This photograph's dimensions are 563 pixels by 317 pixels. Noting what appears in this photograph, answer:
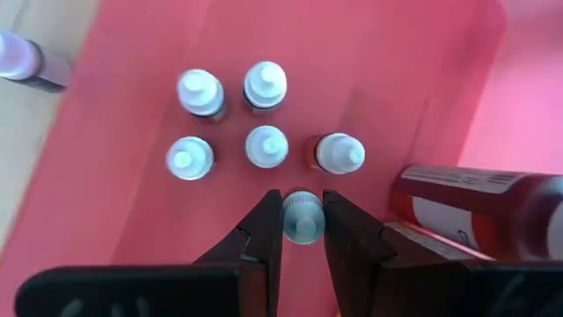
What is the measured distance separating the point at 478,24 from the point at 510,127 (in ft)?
0.22

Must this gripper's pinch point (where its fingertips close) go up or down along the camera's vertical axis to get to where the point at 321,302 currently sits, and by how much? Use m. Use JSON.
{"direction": "down", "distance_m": 0.062}

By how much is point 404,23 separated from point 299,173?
0.346ft

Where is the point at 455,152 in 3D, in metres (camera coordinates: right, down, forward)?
(0.105, -0.003, 0.170)

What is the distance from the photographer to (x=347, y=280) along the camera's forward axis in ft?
0.26

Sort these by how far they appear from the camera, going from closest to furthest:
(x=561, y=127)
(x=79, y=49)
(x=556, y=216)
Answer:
(x=556, y=216) < (x=79, y=49) < (x=561, y=127)

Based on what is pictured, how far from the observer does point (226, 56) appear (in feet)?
0.49

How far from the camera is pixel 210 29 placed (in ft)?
0.49

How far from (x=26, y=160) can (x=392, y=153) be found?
18.9 cm

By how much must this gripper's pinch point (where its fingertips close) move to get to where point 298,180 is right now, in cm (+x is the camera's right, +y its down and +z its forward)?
(0.0, -0.6, 4.8)

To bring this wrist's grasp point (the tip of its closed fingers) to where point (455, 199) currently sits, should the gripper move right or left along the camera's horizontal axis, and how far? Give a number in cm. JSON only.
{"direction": "right", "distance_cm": 6.1}

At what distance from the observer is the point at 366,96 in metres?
0.16

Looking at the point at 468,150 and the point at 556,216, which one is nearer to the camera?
the point at 556,216

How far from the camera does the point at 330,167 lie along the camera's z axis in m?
0.12

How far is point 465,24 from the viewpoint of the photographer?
0.17 meters

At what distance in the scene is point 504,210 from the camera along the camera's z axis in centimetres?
9.5

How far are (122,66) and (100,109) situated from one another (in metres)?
0.02

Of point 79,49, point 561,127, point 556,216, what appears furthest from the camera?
point 561,127

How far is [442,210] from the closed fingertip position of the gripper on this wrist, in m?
0.06

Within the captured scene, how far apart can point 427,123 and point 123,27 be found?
172 millimetres

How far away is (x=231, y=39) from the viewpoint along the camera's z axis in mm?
150

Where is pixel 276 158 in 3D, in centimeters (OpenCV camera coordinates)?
(-0.1, 0.0, 11.4)

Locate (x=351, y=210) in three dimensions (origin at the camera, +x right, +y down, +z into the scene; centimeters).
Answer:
(2.1, 1.6, 8.6)

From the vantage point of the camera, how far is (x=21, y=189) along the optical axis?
0.450ft

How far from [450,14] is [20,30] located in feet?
0.75

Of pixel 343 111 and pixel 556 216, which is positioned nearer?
pixel 556 216

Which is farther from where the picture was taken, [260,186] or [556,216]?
[260,186]
